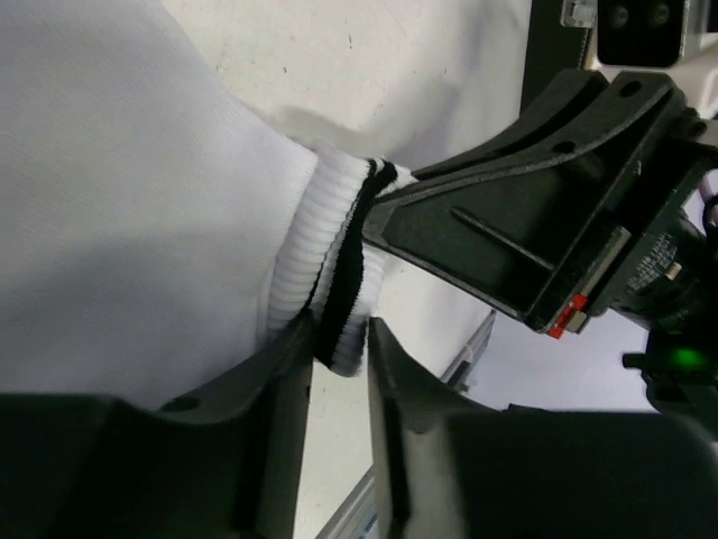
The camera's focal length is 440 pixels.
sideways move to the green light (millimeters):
right: 180
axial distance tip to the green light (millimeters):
32
